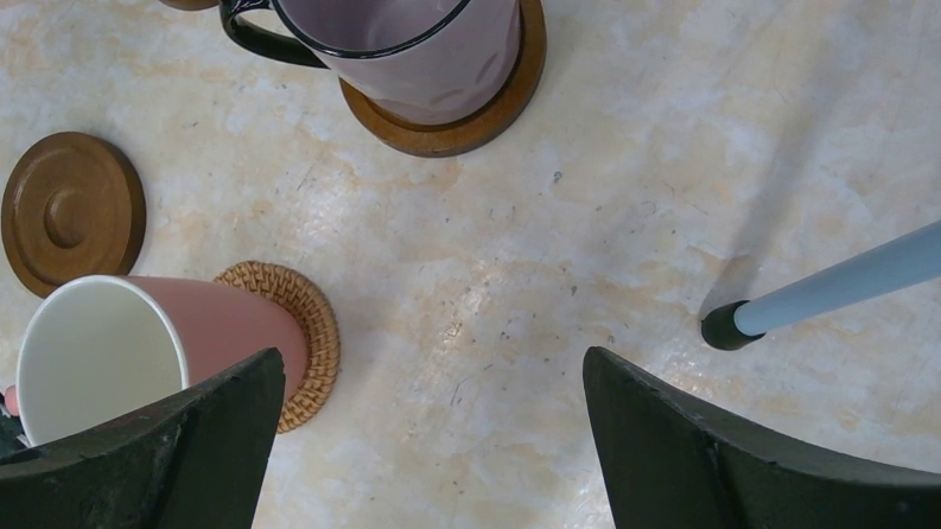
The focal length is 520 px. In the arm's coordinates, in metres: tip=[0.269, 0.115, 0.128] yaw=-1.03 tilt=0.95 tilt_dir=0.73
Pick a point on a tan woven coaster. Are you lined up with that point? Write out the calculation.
Tan woven coaster: pixel (266, 279)
Going straight down, the gripper lands at: (495, 341)
Gap right in the image ≈ -0.131 m
Gap up in the image ≈ 0.033 m
Image right, in the arm's axes = (cos(yaw), sin(yaw)) = (cos(-1.03), sin(-1.03)) = (0.515, -0.857)
Image up, in the arm's axes = (-sin(yaw), cos(yaw)) = (0.857, 0.515)
Move = gap right * image right + gap up * image up = -0.131 * (0.515, -0.857) + 0.033 * (0.857, 0.515) = (-0.039, 0.129) m
Target = tip + move = (0.269, 0.115) + (-0.039, 0.129) = (0.230, 0.244) m
Distance to move = sqrt((-0.039)^2 + 0.129^2) = 0.135 m
Lined up (within 0.02 m)? 0.135 >= 0.02, so no
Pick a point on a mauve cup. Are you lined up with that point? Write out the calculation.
Mauve cup: pixel (133, 337)
Going straight down, the gripper lands at: (495, 341)
Gap right in the image ≈ -0.152 m
Gap up in the image ≈ 0.003 m
Image right, in the arm's axes = (cos(yaw), sin(yaw)) = (cos(-1.03), sin(-1.03)) = (0.515, -0.857)
Image up, in the arm's axes = (-sin(yaw), cos(yaw)) = (0.857, 0.515)
Move = gap right * image right + gap up * image up = -0.152 * (0.515, -0.857) + 0.003 * (0.857, 0.515) = (-0.076, 0.132) m
Target = tip + move = (0.269, 0.115) + (-0.076, 0.132) = (0.193, 0.247) m
Distance to move = sqrt((-0.076)^2 + 0.132^2) = 0.152 m
Lined up (within 0.02 m)? 0.152 >= 0.02, so no
